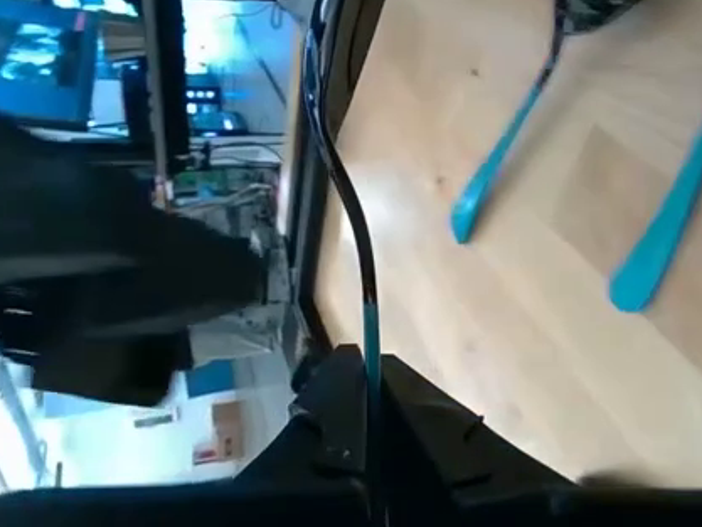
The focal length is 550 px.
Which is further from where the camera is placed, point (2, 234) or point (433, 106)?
point (433, 106)

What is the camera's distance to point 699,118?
0.592ft

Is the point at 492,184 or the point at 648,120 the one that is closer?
the point at 648,120

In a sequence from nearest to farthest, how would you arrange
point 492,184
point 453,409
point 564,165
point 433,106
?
point 453,409, point 564,165, point 492,184, point 433,106

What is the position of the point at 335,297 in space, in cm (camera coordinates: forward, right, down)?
(55.0, -1.6, 3.4)

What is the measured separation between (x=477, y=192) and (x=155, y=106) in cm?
86.2

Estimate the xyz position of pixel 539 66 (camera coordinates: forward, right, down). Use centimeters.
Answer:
(24.9, 8.4, -8.8)

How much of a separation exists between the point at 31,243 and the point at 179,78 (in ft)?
3.308

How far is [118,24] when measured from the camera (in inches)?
36.47

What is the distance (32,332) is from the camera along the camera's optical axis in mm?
139

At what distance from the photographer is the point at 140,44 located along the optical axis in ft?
3.112

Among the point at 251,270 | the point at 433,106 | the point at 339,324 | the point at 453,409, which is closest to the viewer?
the point at 453,409

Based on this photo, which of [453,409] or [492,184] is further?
[492,184]

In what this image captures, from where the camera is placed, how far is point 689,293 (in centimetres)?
18.8

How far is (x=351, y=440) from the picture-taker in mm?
67

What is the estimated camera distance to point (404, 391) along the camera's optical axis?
0.084 metres

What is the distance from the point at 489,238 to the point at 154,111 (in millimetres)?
878

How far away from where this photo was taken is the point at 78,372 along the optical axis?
145mm

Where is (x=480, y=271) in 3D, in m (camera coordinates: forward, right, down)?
(0.306, 0.072, 0.005)

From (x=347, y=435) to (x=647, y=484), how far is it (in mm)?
191

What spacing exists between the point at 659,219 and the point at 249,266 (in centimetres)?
15.5

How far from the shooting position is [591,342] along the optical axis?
23.2 centimetres

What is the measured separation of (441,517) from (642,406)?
0.178 metres
